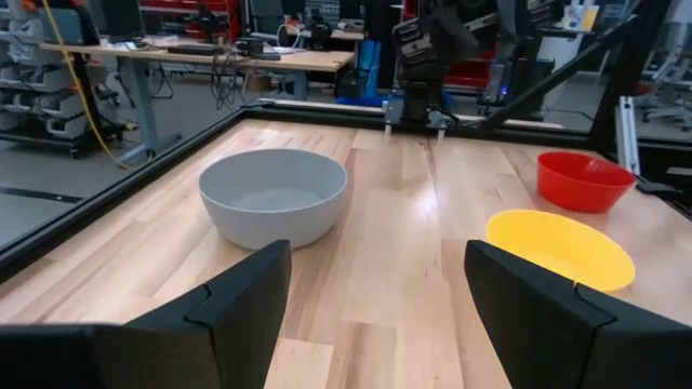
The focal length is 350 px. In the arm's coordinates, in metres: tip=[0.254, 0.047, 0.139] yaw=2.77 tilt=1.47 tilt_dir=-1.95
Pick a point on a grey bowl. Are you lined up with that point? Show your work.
Grey bowl: at (274, 195)
Going straight down, the gripper lands: below the picture
Offset right in the picture ~ -0.100 m
Offset up in the picture ~ 0.313 m
Picture right, in the arm's axes = (cos(yaw), sin(yaw)) = (cos(2.77), sin(2.77)) = (-0.932, 0.363)
Picture up, in the arm's axes = (-sin(yaw), cos(yaw)) = (-0.363, -0.932)
Move = offset right * picture right + offset up * picture up = -0.100 * (-0.932, 0.363) + 0.313 * (-0.363, -0.932) = (-0.020, -0.328) m
Target = tip + move = (0.254, 0.047) + (-0.020, -0.328) = (0.234, -0.281) m
Distance to move = sqrt((-0.020)**2 + (-0.328)**2) = 0.329 m
Lined up (within 0.02 m)? 0.329 >= 0.02, so no
